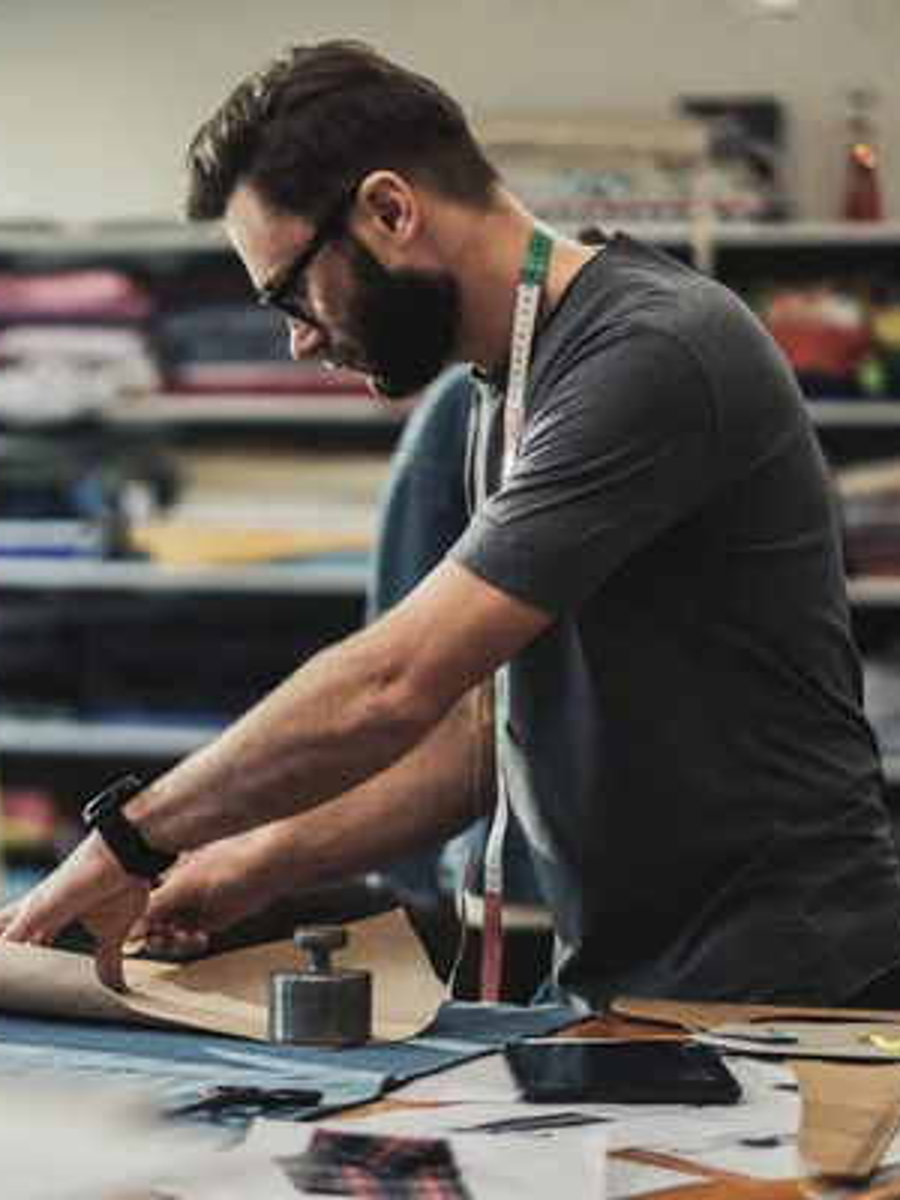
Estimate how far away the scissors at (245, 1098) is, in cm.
183.5
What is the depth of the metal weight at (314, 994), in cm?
206.6
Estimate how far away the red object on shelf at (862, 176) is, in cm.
634.0
